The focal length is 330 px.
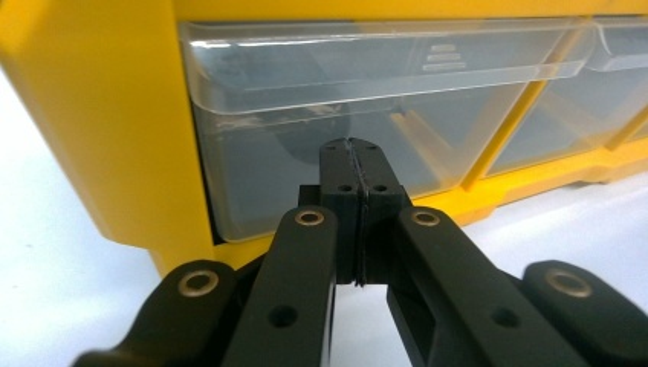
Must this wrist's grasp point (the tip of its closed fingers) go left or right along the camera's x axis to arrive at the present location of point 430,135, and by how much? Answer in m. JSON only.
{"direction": "right", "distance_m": 0.034}

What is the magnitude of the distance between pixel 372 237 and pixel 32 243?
148 mm

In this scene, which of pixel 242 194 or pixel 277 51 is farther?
pixel 242 194

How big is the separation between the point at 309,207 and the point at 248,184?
2.3 centimetres

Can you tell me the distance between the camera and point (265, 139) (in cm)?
8.5

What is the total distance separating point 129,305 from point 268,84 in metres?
0.11

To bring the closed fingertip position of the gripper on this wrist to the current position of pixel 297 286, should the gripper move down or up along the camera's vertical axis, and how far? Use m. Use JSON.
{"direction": "down", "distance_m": 0.022}

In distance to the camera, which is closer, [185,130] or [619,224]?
[185,130]

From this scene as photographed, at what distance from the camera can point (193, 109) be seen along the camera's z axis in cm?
7.5

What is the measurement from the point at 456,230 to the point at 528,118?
101mm

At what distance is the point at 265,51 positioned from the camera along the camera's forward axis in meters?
0.07

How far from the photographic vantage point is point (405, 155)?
0.392 ft

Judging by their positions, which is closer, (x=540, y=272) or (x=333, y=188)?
(x=540, y=272)

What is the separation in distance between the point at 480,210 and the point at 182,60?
5.90 inches

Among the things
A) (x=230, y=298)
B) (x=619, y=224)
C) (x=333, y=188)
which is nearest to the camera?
(x=230, y=298)

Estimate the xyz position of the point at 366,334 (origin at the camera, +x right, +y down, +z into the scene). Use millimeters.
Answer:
(17, 61, 134)

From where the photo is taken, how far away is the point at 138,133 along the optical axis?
0.07 metres

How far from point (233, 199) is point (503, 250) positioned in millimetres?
147

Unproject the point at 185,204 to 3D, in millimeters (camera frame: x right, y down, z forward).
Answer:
(-35, 5, 83)

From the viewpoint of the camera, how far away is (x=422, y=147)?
0.12 m

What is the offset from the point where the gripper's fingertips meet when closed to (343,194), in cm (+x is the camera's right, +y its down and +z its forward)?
(0.0, 0.7, -2.7)

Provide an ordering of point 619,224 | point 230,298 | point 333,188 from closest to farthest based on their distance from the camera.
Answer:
point 230,298
point 333,188
point 619,224

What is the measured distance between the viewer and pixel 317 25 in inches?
2.71

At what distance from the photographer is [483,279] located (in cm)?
5.8

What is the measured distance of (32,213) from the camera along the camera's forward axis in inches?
5.91

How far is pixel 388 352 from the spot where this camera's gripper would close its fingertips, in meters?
0.08

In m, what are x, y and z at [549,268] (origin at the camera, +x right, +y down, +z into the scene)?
(0.043, 0.016, 0.062)
